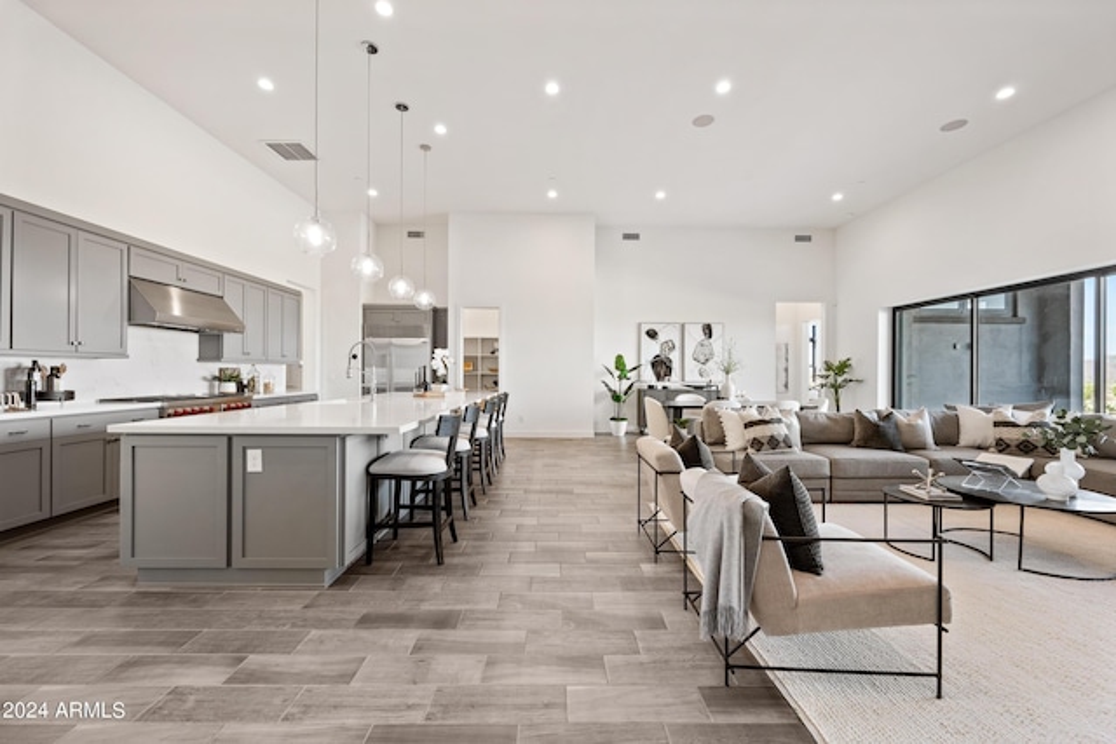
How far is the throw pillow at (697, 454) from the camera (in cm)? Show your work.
Opposite edges: (690, 435), (708, 470)
Real size: about 25.3 cm
Size in pixels = sqrt((708 - 690)^2 + (470 - 435)^2) = 39 px
Focal length: about 480 px
Depth = focal length * real size / size in pixels = 480 * 25.3 / 39 = 311.4 cm
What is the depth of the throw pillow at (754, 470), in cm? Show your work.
Opposite edges: (761, 460), (738, 483)
Real size: about 14.9 cm
Size in pixels = sqrt((761 - 738)^2 + (483 - 460)^2) = 33 px
Depth = focal length * real size / size in pixels = 480 * 14.9 / 33 = 216.7 cm
